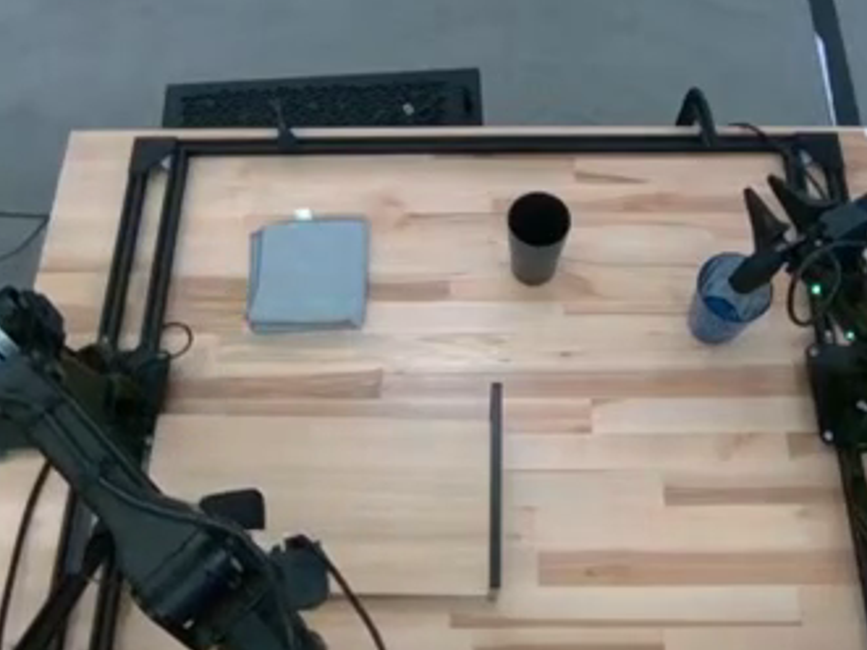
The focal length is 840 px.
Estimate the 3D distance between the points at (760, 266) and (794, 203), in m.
0.121
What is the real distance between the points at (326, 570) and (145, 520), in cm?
20.5
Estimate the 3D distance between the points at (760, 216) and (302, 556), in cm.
58.9
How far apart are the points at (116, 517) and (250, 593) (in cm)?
11.1
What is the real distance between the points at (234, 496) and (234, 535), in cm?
18.2
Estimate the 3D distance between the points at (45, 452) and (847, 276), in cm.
75.7
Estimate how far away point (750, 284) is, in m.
0.888
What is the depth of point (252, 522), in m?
0.765
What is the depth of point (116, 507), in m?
0.587
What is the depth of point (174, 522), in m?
0.585
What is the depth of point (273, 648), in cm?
60.6
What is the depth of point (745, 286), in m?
0.896
